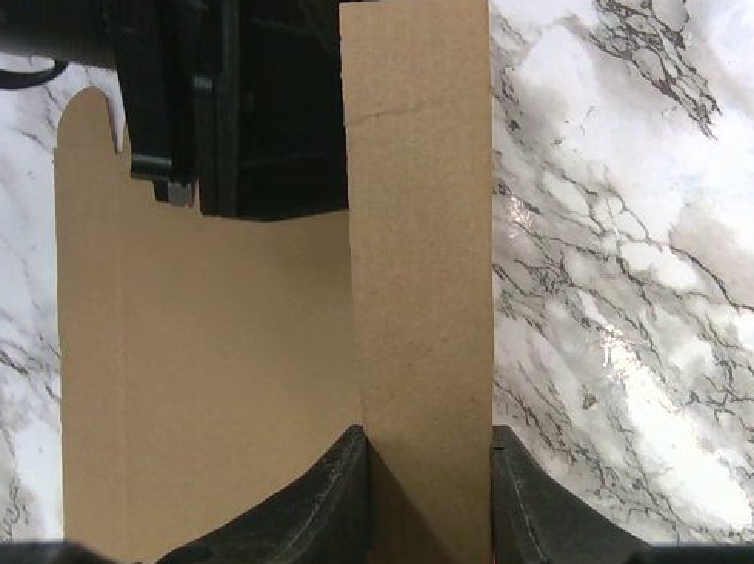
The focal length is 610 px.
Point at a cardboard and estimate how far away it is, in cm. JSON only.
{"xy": [416, 56], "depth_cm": 11.4}
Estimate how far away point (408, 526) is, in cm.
13.2
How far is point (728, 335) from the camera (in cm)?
24.5
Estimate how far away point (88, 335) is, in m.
0.268
